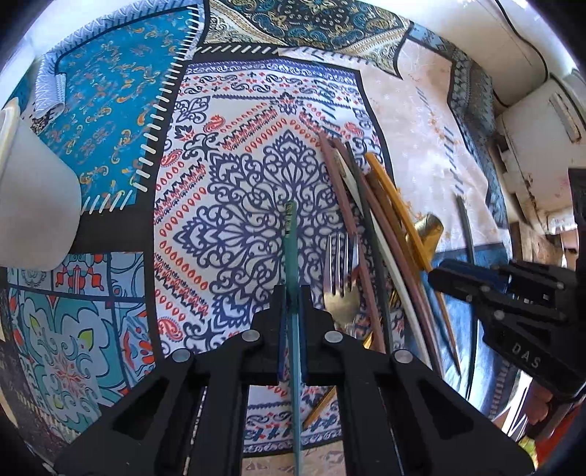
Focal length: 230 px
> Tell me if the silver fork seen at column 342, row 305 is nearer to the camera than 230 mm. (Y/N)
Y
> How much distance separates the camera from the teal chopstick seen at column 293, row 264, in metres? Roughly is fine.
0.13 m
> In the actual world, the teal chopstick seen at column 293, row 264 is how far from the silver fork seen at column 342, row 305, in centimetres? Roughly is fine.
4 cm
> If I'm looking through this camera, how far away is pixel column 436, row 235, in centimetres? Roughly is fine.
15 cm
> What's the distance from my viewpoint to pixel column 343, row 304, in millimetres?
137 mm
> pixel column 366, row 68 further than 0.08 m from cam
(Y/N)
Y
